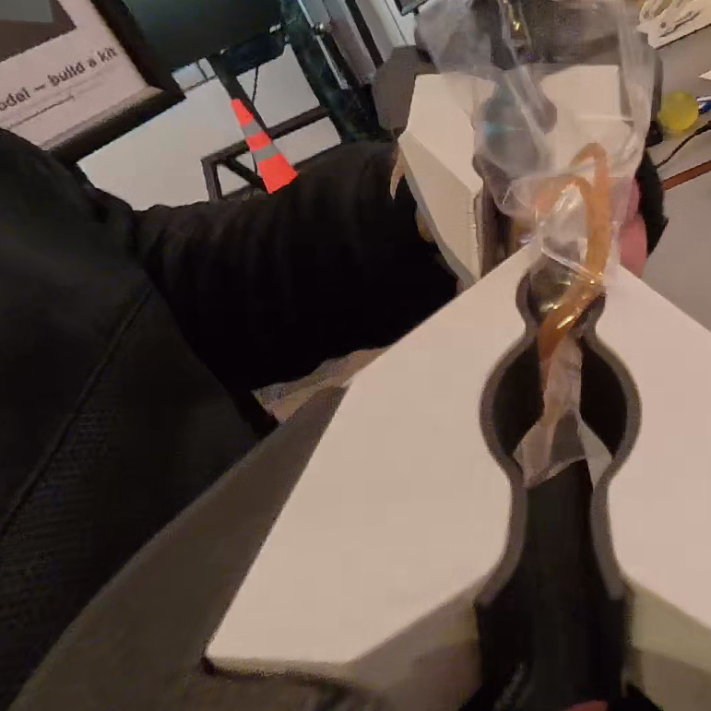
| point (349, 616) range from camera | 0.071 m |
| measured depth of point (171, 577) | 0.079 m |
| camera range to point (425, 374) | 0.098 m |
